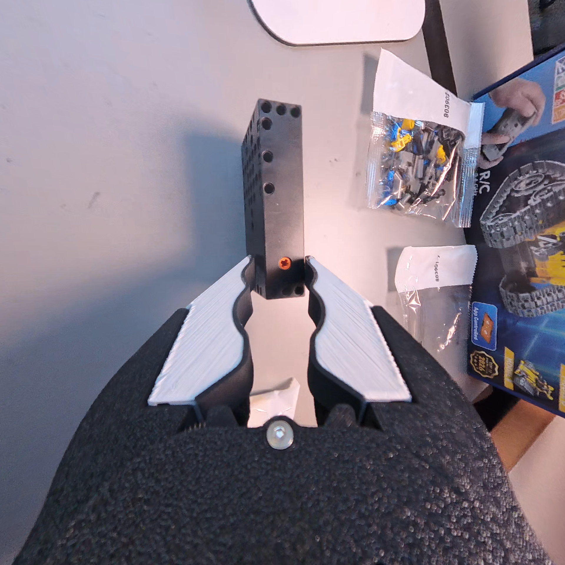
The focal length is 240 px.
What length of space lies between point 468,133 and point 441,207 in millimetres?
72

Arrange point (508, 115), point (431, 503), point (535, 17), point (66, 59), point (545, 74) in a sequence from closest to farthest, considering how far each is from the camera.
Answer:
point (431, 503)
point (66, 59)
point (545, 74)
point (508, 115)
point (535, 17)

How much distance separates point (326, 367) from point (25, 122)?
0.654 feet

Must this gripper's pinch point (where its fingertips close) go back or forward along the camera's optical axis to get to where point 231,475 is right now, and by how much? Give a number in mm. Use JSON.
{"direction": "back", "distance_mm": 107}

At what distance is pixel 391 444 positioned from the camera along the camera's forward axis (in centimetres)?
5.0

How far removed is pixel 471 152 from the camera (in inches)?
9.16

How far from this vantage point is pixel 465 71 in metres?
0.25

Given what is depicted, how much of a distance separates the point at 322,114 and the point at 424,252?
0.16m

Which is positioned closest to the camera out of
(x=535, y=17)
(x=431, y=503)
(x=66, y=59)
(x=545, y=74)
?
(x=431, y=503)

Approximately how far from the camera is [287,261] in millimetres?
136

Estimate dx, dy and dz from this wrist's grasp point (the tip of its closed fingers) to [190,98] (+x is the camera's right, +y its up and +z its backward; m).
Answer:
(-0.061, 0.108, -0.005)

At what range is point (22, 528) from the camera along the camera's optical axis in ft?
0.48

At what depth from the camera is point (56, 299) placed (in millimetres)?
142

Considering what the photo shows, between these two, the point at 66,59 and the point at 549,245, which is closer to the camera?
the point at 66,59

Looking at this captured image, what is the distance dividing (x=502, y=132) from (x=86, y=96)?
1.123 feet

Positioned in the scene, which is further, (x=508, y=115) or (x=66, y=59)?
(x=508, y=115)

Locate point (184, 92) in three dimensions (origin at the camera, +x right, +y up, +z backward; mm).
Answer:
(-64, 125, -156)

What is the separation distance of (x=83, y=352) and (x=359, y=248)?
0.22 m

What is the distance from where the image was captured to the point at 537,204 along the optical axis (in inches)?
8.42

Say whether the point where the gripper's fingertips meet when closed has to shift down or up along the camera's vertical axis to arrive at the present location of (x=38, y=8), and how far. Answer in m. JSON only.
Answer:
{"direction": "up", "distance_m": 0.132}

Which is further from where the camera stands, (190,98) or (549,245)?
(549,245)

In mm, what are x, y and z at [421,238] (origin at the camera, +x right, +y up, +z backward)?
(145, 46, -248)

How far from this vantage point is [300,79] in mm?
183

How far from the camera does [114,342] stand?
156 mm

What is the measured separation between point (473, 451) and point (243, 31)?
250mm

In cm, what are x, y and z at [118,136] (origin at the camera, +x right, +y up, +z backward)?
(-10.1, 9.0, -14.5)

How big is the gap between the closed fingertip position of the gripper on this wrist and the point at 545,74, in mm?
276
